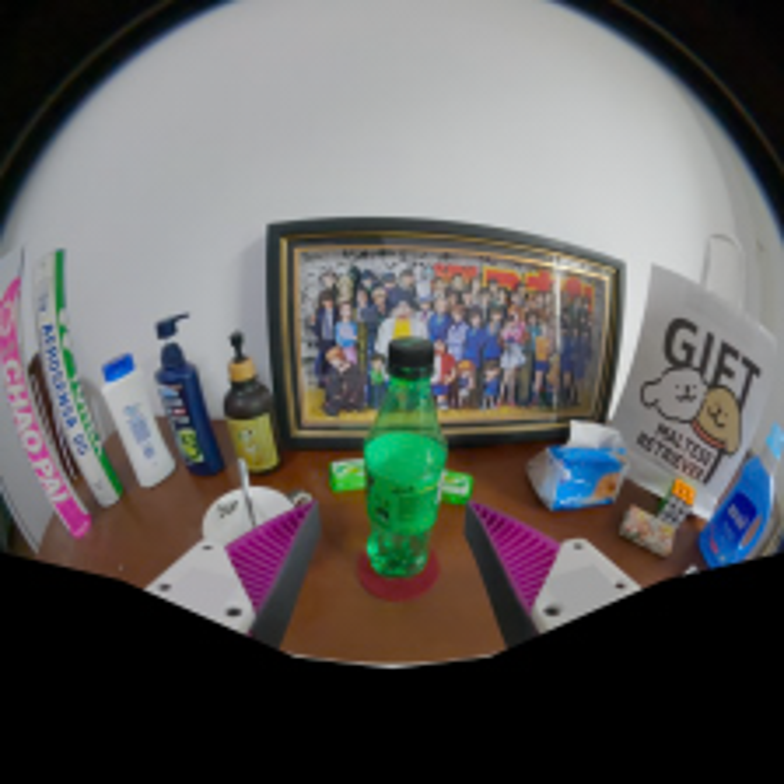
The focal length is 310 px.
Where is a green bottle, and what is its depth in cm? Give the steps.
Pixel: (407, 446)
Opposite edges: (365, 456), (446, 456)
Span in the image = 446 - 365 = 81 px
Actual span ~ 5.8 cm
Distance = focal length * actual span / span in the image = 310 * 5.8 / 81 = 22.2 cm
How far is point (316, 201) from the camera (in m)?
0.404
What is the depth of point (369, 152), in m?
0.372
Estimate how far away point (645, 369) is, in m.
0.355
